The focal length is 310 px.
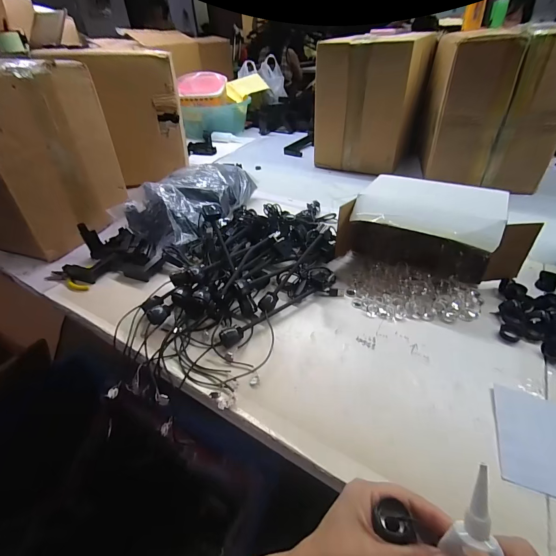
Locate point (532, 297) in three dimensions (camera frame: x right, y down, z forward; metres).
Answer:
(0.419, 0.032, 0.515)

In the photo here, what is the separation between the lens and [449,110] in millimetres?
769

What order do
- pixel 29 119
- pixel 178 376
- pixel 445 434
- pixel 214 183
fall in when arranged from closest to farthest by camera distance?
pixel 445 434
pixel 178 376
pixel 29 119
pixel 214 183

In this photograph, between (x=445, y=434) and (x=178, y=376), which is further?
(x=178, y=376)

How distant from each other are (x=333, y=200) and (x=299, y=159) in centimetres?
37.5

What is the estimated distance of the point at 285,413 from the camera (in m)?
0.396

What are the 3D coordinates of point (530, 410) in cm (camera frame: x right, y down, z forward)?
(30.7, 16.1, 38.1)

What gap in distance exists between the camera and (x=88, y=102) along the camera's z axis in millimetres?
695

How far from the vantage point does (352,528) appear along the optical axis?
0.230 meters

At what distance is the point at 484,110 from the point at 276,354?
76.6 centimetres

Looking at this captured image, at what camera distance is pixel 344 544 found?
0.721 ft

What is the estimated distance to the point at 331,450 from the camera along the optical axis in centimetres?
35.7

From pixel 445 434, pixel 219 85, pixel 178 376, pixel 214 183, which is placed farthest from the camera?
pixel 219 85

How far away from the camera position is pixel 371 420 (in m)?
0.383

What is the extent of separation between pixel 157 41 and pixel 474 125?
144.9 centimetres

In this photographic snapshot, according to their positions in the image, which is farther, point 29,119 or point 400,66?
point 400,66

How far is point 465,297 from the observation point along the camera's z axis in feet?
1.737

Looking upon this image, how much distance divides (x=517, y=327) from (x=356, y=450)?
0.318 metres

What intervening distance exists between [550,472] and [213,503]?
828 millimetres

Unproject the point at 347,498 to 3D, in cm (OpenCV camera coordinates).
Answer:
(5.5, 17.4, 24.7)

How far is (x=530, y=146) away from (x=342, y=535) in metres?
0.942

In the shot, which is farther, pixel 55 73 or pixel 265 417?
pixel 55 73

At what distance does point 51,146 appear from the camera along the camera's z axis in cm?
64.3
